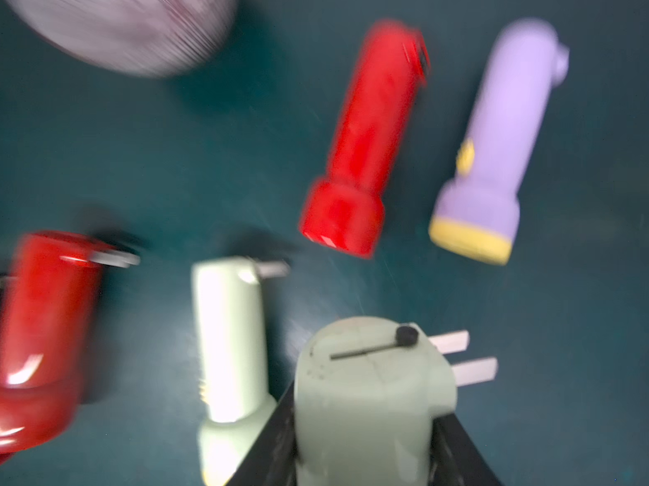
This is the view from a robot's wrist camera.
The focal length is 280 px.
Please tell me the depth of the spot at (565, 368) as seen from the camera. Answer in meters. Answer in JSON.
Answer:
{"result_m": 0.172}
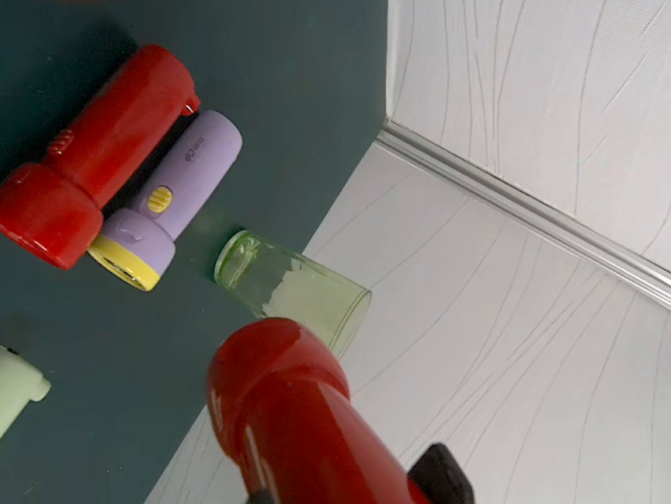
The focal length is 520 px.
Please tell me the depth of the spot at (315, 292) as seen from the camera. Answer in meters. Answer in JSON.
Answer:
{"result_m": 0.483}
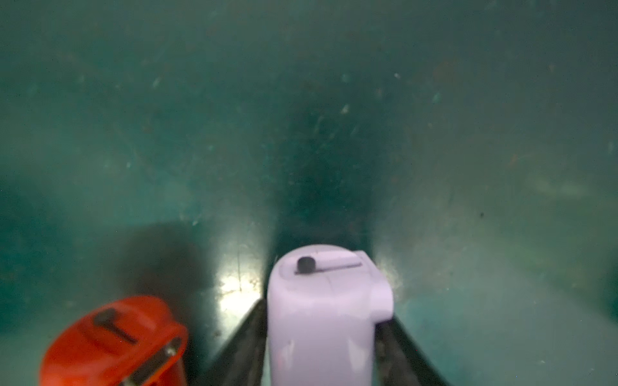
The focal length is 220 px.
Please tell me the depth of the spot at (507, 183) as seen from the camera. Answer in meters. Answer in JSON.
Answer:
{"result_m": 0.084}
